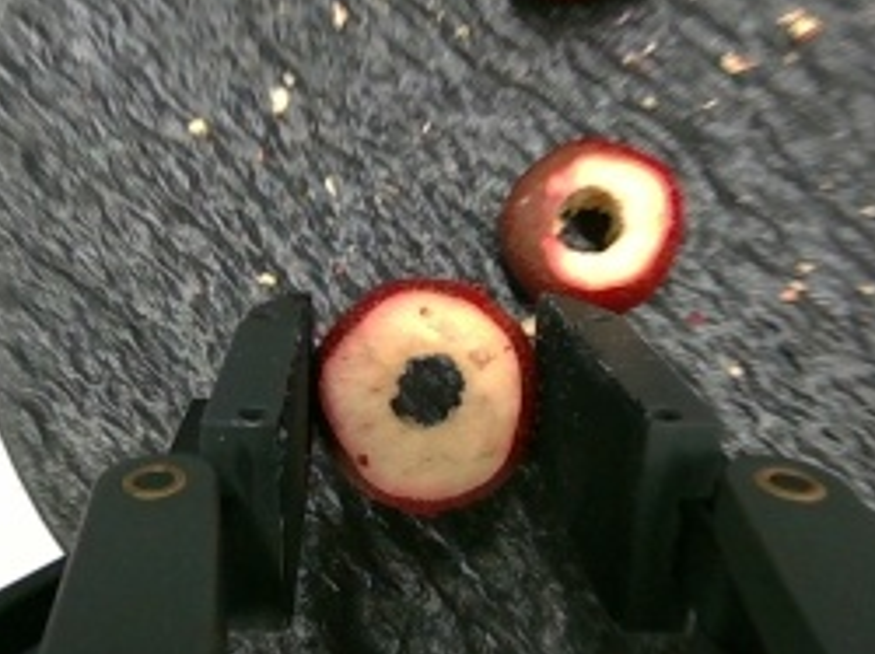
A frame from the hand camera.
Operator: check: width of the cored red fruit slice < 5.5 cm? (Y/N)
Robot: Y
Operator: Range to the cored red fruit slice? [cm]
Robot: 9.7 cm
